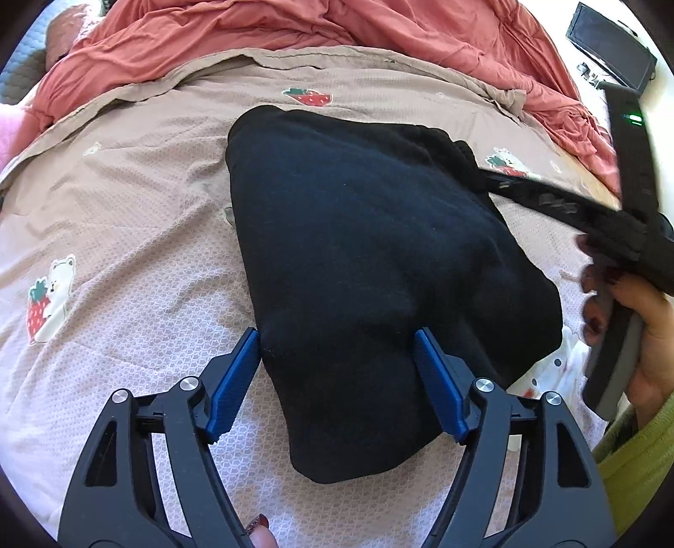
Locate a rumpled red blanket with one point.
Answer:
(252, 38)

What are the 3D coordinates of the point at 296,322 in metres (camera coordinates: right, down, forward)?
(-0.016, 0.022, 0.104)

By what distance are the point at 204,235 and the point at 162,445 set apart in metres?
0.147

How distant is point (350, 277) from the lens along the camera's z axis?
0.110 metres

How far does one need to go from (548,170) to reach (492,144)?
15.2 cm

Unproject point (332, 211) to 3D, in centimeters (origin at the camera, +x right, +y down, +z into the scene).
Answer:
(-0.2, -2.8, 12.5)

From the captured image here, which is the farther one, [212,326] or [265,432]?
[212,326]

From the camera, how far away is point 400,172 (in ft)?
0.507

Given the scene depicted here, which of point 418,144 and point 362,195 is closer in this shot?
point 362,195

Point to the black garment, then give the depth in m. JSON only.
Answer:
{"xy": [379, 252], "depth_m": 0.117}

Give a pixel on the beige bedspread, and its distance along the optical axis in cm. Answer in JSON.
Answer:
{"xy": [126, 210], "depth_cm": 17.5}

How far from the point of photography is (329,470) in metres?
0.084

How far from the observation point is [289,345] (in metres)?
0.101

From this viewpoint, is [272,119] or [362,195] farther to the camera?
[272,119]

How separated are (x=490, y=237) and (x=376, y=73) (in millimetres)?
387

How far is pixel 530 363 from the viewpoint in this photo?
129 millimetres

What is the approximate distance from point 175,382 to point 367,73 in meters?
0.484

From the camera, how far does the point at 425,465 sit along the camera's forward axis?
4.61 inches

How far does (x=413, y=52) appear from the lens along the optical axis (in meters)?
0.381

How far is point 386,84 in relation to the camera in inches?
13.57
